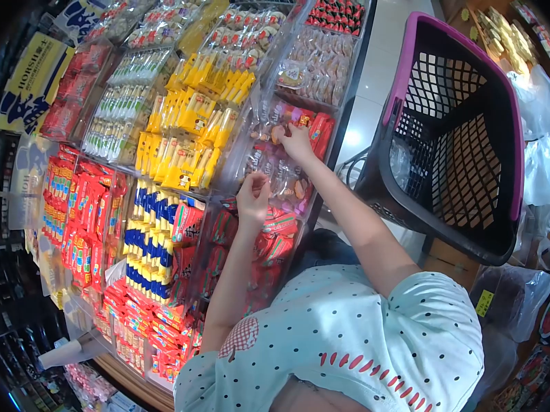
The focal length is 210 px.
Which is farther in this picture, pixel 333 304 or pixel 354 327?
pixel 333 304

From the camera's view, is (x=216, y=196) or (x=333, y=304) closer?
(x=333, y=304)

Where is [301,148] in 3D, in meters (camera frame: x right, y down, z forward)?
(0.054, -0.119, 0.424)

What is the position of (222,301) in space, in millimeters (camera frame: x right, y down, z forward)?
(-103, 184, 373)

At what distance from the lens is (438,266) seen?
3.259 feet

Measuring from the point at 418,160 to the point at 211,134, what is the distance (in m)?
0.75

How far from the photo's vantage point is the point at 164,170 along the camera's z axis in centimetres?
37.0

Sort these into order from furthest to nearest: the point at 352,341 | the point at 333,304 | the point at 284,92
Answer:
the point at 284,92 → the point at 333,304 → the point at 352,341

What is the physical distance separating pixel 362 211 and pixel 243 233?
21.6 cm

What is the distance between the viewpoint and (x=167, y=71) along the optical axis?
14.73 inches

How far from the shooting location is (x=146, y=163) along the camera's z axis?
0.40 meters

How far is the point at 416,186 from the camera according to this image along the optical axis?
67.8cm

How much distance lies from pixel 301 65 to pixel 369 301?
0.59 m

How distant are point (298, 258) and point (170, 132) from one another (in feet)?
1.61

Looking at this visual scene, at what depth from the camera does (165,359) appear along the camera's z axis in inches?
25.01

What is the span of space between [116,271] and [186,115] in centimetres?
42.0

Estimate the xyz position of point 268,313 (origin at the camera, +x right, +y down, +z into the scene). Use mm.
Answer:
(-10, 143, 256)

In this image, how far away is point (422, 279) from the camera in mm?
184

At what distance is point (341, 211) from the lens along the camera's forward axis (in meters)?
0.36

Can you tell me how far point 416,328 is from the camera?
13.7 centimetres

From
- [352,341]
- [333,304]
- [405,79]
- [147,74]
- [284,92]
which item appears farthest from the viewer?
[284,92]

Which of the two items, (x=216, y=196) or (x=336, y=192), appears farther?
(x=216, y=196)

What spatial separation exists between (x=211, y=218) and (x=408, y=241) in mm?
1619
